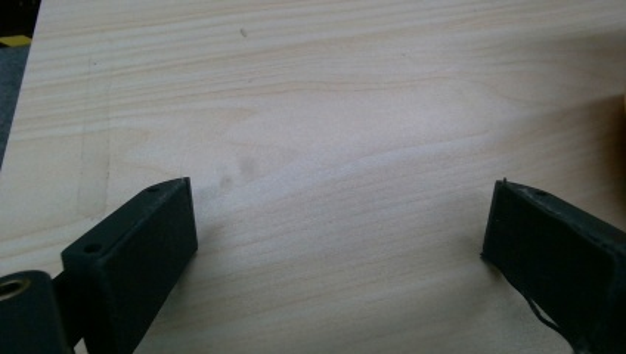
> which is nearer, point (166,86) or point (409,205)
point (409,205)
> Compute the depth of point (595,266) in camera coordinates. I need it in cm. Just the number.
6.2
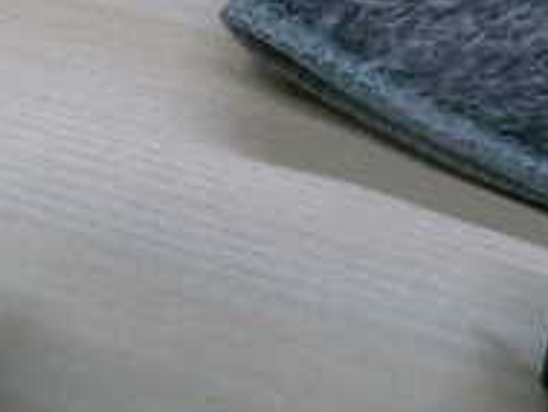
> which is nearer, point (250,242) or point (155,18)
point (250,242)
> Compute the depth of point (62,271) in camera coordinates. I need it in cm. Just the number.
10.2
